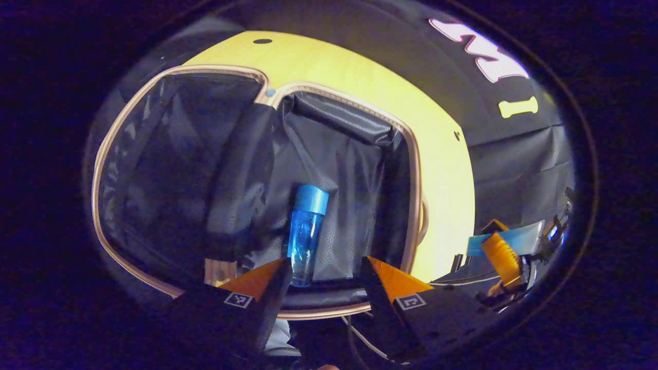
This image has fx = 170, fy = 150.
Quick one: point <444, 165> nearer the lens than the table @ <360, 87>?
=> No.
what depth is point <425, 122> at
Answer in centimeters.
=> Approximately 44.1 centimeters.
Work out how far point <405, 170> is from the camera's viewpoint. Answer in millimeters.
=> Approximately 231 millimeters.
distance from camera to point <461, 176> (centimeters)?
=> Approximately 50.9 centimeters.
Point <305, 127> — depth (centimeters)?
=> Approximately 22.4 centimeters.
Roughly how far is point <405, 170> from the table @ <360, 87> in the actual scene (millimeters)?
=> Approximately 280 millimeters.
